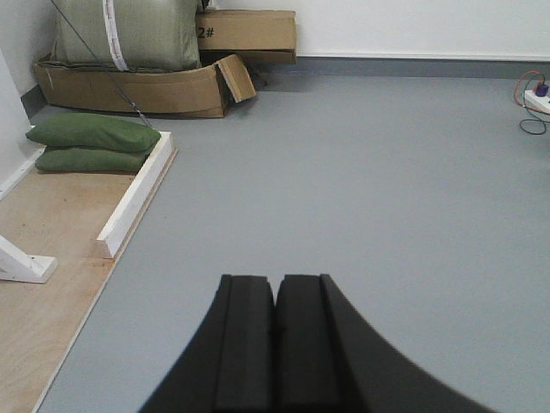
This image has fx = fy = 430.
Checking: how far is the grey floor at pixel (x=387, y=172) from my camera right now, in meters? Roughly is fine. 1.7
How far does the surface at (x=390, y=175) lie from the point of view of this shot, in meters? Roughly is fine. 1.7
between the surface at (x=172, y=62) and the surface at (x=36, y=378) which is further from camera surface at (x=172, y=62)
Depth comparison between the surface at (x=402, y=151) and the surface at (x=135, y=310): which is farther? surface at (x=402, y=151)
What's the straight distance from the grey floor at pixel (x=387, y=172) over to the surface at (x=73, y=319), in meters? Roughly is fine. 1.2
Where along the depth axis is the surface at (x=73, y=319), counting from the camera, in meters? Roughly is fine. 1.2
